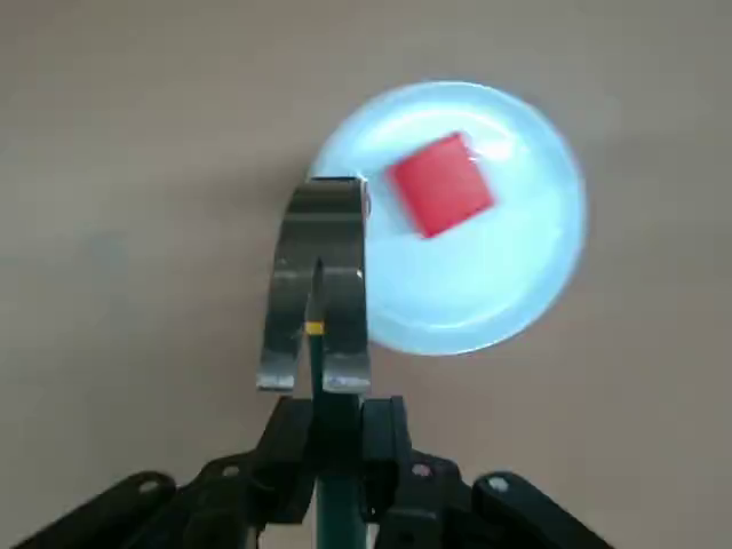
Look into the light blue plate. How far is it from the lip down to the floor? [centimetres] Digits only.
1.7
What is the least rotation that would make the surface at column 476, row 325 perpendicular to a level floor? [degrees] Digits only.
56
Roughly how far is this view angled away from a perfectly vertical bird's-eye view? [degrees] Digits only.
14
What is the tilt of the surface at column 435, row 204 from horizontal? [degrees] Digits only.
19
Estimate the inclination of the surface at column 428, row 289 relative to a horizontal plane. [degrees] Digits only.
5
